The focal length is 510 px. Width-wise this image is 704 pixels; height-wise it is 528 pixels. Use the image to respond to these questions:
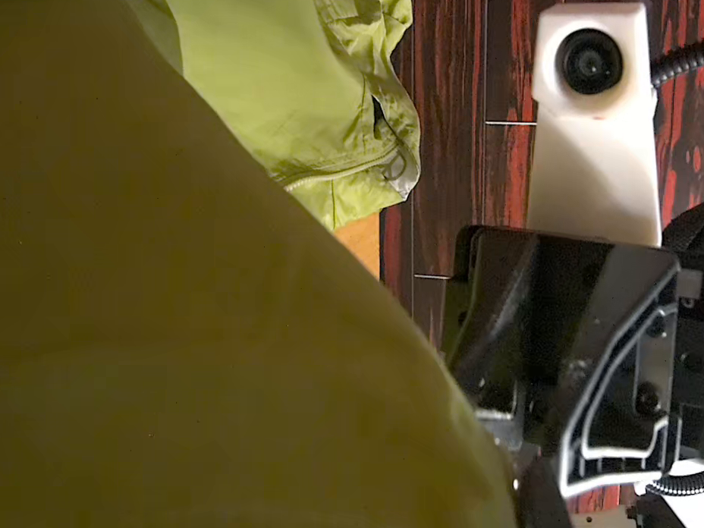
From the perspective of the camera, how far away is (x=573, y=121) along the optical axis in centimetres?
15.2

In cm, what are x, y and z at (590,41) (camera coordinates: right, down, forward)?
(7.2, -6.4, 13.8)

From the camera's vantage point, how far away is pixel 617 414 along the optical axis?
136 mm

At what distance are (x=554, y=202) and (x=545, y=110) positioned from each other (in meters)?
0.032

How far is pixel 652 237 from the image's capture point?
157mm

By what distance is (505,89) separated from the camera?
2.281ft

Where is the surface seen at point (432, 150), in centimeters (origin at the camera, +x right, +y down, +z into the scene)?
(12.4, -15.9, 75.8)

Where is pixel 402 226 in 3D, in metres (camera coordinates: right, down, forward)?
(0.083, -0.054, 0.802)

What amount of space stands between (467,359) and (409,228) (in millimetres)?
675

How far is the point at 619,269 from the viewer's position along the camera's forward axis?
0.140 m

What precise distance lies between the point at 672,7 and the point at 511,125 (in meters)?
0.273

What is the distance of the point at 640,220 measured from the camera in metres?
0.156

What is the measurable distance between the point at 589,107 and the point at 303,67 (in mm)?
252

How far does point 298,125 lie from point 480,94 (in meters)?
0.408

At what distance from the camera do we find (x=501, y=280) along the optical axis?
148mm

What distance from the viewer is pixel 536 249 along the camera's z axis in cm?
16.0

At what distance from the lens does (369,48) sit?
504mm

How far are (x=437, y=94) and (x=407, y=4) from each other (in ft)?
0.647
